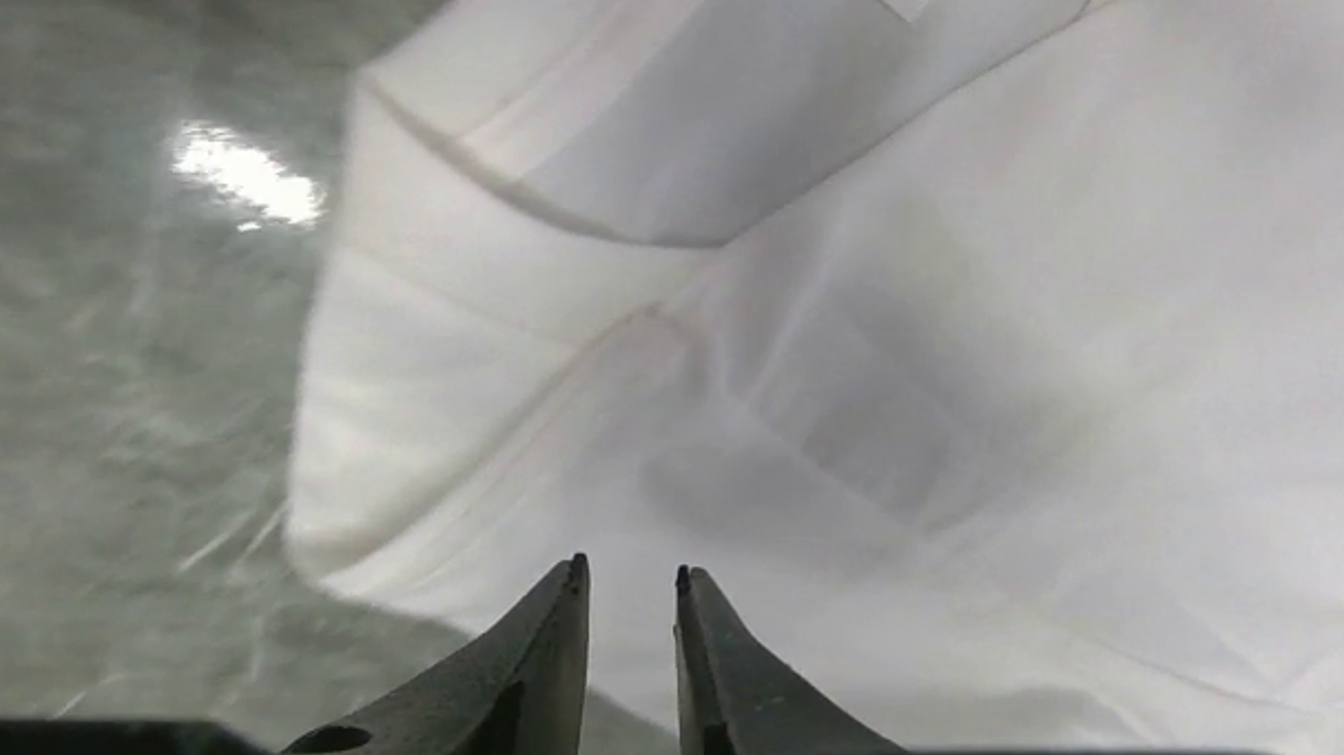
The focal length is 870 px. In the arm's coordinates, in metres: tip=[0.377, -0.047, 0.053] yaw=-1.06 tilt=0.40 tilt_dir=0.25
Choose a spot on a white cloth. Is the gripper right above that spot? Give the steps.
White cloth: pixel (1001, 406)
Going straight down, the gripper lands at: (619, 469)
Error right in the image ≈ 0.082 m
Error up in the image ≈ 0.013 m
Image right, in the arm's axes = (cos(yaw), sin(yaw)) = (cos(-1.06), sin(-1.06)) = (0.489, -0.872)
Image up, in the arm's axes = (-sin(yaw), cos(yaw)) = (0.872, 0.489)
Move = error right · image right + error up · image up = 0.082 · (0.489, -0.872) + 0.013 · (0.872, 0.489) = (0.051, -0.065) m
Target = tip + move = (0.377, -0.047) + (0.051, -0.065) = (0.428, -0.112) m
Distance to move = √(0.051² + (-0.065)²) = 0.083 m
Lined up (within 0.02 m)? 0.083 ≥ 0.02, so no
